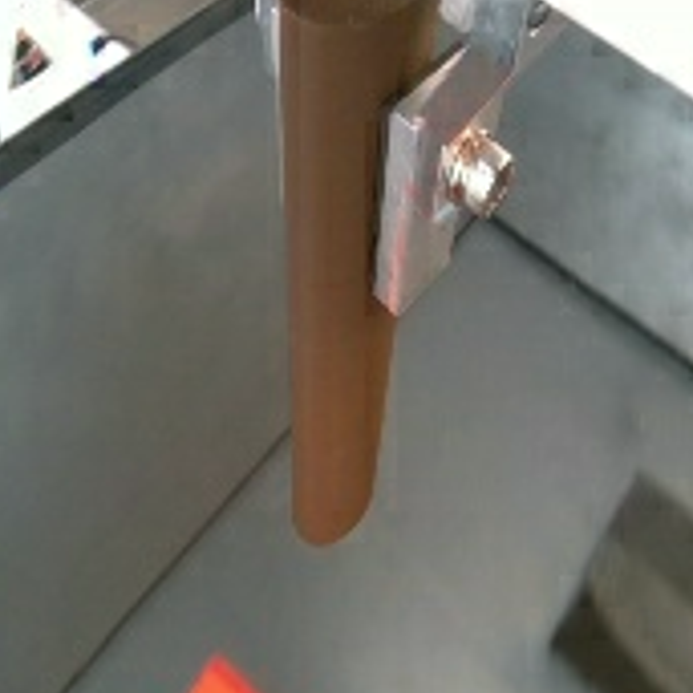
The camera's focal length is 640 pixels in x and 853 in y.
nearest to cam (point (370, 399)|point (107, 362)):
point (370, 399)
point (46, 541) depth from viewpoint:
37.5 centimeters
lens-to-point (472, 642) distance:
41.2 centimeters
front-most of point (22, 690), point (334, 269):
point (334, 269)
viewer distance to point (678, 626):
41.6 centimeters
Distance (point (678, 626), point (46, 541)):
40.2 centimeters
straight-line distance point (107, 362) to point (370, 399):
27.3 centimeters
